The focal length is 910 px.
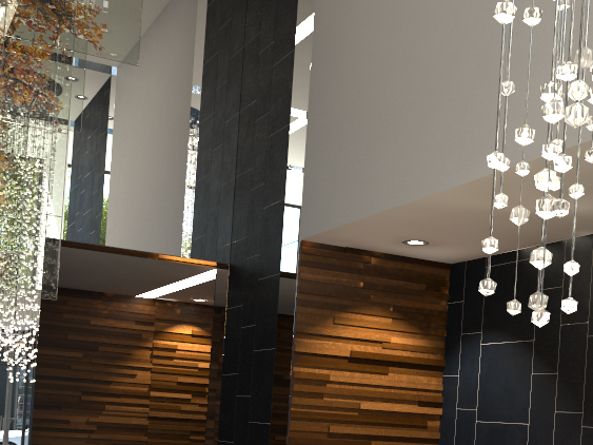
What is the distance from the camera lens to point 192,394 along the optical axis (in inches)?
412

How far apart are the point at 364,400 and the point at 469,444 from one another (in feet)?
2.73

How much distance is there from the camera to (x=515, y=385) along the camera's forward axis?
6128 millimetres

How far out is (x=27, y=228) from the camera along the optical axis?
20.4ft

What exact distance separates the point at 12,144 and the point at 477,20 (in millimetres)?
3137

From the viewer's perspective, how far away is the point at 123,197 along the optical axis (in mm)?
7496

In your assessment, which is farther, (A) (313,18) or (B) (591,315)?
(A) (313,18)

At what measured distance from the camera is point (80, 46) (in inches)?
260

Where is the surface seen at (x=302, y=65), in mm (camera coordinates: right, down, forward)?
(48, -1104, 6983)

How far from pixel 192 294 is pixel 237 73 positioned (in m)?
2.77

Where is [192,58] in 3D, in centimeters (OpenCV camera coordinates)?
(-86, -131, 796)

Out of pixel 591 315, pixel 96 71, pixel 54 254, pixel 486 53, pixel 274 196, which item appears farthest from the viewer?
pixel 96 71

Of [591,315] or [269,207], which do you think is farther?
[269,207]

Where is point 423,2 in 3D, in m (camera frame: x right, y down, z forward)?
(0.73, -1.22, 5.54)

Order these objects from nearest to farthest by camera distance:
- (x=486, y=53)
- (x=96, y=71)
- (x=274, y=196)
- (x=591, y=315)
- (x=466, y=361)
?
(x=486, y=53)
(x=591, y=315)
(x=466, y=361)
(x=274, y=196)
(x=96, y=71)

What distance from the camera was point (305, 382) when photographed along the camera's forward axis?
6413 mm

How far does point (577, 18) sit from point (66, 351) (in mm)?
7185

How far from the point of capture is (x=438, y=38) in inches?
210

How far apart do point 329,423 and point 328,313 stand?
0.79 m

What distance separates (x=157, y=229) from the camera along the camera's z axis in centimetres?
757

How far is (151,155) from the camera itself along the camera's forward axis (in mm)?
7659

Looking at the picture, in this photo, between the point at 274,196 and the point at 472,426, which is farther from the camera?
the point at 274,196

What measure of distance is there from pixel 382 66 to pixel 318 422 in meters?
2.43
